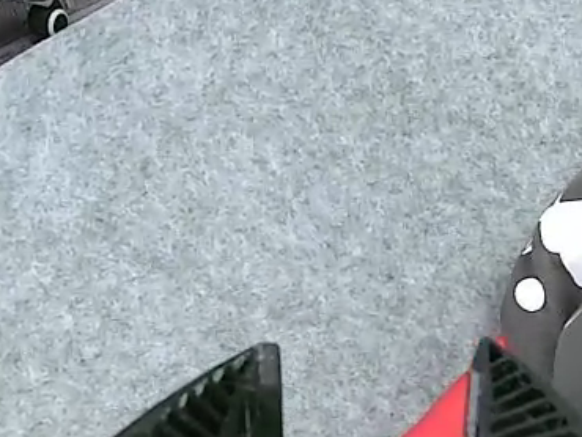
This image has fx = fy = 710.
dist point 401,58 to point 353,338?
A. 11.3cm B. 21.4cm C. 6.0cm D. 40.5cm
A

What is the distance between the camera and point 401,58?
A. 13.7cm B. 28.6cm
B

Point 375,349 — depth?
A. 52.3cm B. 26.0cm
B

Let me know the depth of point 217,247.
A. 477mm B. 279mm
B

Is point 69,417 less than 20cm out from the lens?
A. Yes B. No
B

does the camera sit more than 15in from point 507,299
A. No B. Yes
A

